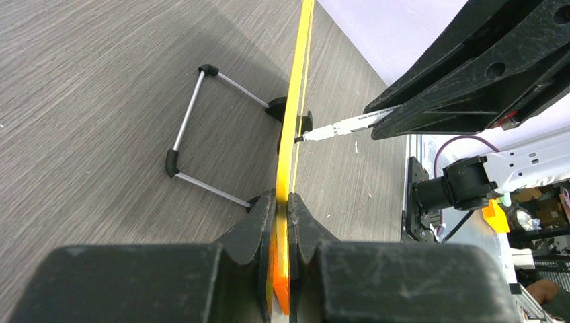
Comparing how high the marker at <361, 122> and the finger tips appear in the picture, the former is higher.
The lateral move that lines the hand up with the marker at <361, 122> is 5.5 cm to the right.
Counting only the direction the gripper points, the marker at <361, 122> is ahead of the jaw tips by 6.6 cm.
